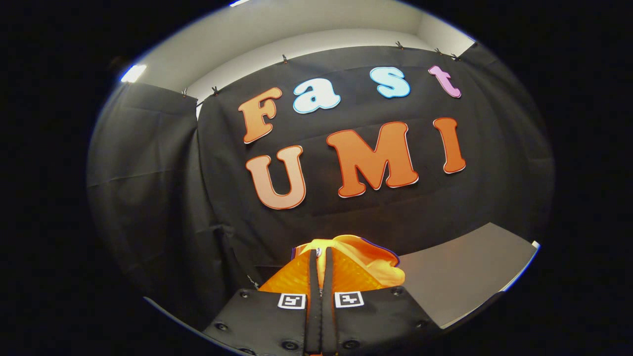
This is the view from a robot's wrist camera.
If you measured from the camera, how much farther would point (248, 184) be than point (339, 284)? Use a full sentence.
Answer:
Seen from the camera, point (248, 184) lies further off than point (339, 284) by about 75.7 centimeters.
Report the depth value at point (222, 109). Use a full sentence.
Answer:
Point (222, 109) appears at a camera distance of 86.0 centimeters.
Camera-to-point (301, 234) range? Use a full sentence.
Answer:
From where the picture was taken, point (301, 234) is about 80.9 centimeters away.
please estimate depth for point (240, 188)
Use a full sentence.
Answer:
The distance from the camera to point (240, 188) is 85.5 centimeters.
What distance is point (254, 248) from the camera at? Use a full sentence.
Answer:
Point (254, 248) is at a depth of 87.9 centimeters.
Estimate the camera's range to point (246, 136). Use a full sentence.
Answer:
Point (246, 136) lies at roughly 80.5 centimeters from the camera.
